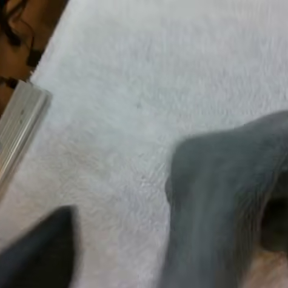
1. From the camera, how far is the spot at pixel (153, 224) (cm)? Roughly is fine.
About 42 centimetres.
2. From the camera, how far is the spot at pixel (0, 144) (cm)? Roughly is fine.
About 61 centimetres.
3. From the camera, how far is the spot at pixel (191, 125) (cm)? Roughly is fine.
About 43 centimetres.
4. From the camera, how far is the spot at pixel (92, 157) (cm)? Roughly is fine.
About 50 centimetres.
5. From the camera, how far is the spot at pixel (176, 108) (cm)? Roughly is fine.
About 45 centimetres.
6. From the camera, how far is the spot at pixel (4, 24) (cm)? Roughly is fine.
About 230 centimetres.
